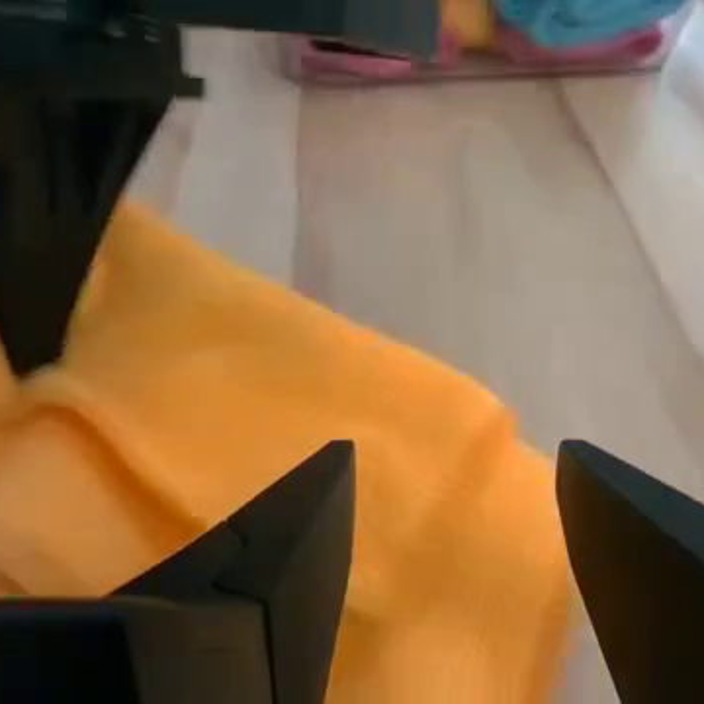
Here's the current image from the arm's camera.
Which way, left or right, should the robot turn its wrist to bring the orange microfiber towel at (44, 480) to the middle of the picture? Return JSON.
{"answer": "left"}
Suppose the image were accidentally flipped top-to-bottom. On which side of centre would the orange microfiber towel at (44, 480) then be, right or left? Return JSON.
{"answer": "left"}
